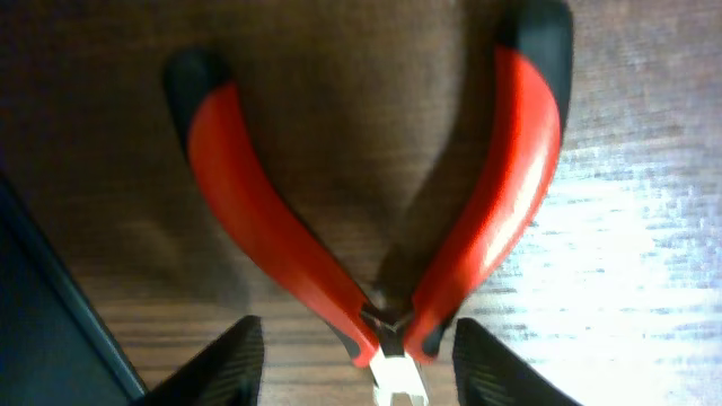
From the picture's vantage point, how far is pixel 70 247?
0.319 feet

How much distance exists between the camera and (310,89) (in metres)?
0.074

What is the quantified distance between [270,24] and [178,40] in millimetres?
19

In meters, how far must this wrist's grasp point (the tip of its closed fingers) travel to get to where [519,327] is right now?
0.045

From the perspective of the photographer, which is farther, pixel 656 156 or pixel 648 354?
pixel 648 354

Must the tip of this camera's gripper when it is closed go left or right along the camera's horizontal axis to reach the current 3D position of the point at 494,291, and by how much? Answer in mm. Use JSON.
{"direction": "right", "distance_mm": 36}

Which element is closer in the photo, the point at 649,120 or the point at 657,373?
the point at 649,120

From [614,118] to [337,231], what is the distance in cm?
6.3

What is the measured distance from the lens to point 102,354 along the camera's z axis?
0.109 meters

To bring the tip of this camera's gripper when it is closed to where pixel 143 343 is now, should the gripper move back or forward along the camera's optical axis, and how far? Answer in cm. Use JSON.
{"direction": "forward", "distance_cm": 1.8}

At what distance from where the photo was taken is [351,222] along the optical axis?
0.088m

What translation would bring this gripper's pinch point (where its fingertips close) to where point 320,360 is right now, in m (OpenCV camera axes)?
(-0.011, 0.014, 0.017)

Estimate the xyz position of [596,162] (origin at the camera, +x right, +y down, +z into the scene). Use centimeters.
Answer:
(5.1, -0.8, 7.8)

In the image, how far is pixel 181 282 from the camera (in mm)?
100

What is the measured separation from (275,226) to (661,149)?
0.269 ft

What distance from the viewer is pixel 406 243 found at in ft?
0.294

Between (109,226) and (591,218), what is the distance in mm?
118

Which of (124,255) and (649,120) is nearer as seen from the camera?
(649,120)

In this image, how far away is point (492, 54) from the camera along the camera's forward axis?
2.71 inches

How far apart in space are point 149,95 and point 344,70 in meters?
0.042

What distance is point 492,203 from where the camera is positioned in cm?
6.9

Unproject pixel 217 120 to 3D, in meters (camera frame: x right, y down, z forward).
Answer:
(-0.026, -0.015, 0.067)

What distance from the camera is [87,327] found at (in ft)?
0.348

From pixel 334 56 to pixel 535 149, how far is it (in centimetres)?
4.1

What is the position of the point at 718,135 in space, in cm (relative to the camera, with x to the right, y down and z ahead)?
(7.3, -1.3, 7.3)
